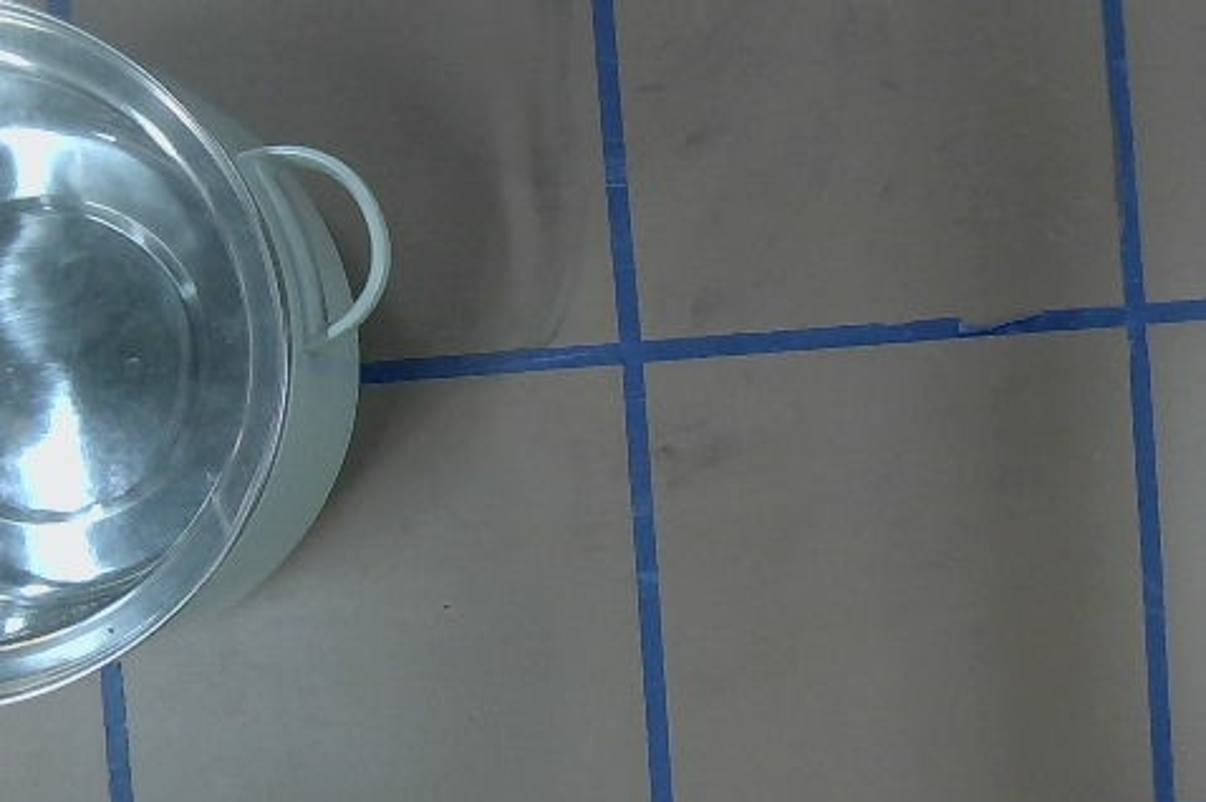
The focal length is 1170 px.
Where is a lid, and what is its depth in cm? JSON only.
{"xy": [74, 402], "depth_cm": 48.2}
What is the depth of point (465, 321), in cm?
52.8
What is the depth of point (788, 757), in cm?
54.1
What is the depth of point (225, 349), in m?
0.474
